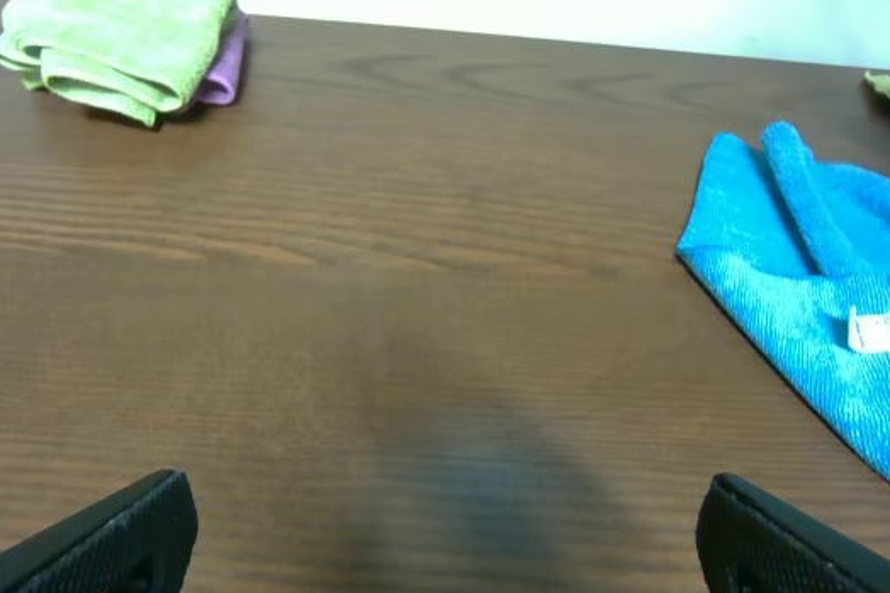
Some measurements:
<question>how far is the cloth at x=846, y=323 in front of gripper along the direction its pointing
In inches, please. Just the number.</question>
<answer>8</answer>
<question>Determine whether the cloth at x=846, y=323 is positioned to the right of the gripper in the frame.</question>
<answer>yes</answer>
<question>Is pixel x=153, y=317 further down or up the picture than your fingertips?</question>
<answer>up</answer>
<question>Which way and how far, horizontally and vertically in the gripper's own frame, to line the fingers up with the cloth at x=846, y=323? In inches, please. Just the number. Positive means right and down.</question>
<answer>9, 3</answer>
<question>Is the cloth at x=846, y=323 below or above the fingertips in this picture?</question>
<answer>above</answer>
